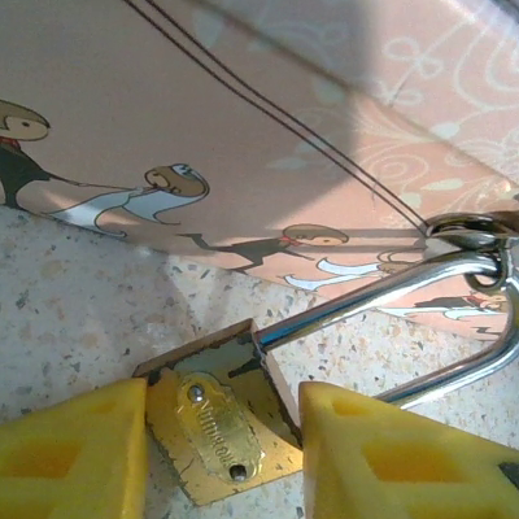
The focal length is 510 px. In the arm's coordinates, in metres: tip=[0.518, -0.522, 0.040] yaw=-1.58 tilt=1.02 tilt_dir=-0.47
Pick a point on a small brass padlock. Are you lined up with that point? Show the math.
Small brass padlock: at (213, 430)
Spot straight below the gripper: (222, 409)
Gap right in the picture ≈ 0.000 m
Gap up in the picture ≈ -0.003 m
Picture right, in the arm's axes = (cos(yaw), sin(yaw)) = (cos(-1.58), sin(-1.58)) = (-0.009, -1.000)
Picture up, in the arm's axes = (-sin(yaw), cos(yaw)) = (1.000, -0.009)
Move = gap right * picture right + gap up * picture up = 0.000 * (-0.009, -1.000) + (-0.003) * (1.000, -0.009) = (-0.003, 0.000) m
New position = tip + move = (0.518, -0.522) + (-0.003, 0.000) = (0.515, -0.522) m
Length of the move = sqrt((-0.003)^2 + 0.000^2) = 0.003 m
Lined up (within 0.02 m)? 0.003 < 0.02, so yes
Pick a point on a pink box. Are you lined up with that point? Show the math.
Pink box: at (190, 69)
Spot straight below the gripper: (222, 409)
Gap right in the picture ≈ -0.034 m
Gap up in the picture ≈ 0.034 m
Picture right, in the arm's axes = (cos(yaw), sin(yaw)) = (cos(-1.58), sin(-1.58)) = (-0.009, -1.000)
Picture up, in the arm's axes = (-sin(yaw), cos(yaw)) = (1.000, -0.009)
Move = gap right * picture right + gap up * picture up = -0.034 * (-0.009, -1.000) + 0.034 * (1.000, -0.009) = (0.034, 0.034) m
New position = tip + move = (0.518, -0.522) + (0.034, 0.034) = (0.552, -0.488) m
Length of the move = sqrt(0.034^2 + 0.034^2) = 0.048 m
Lined up (within 0.02 m)? 0.048 >= 0.02, so no
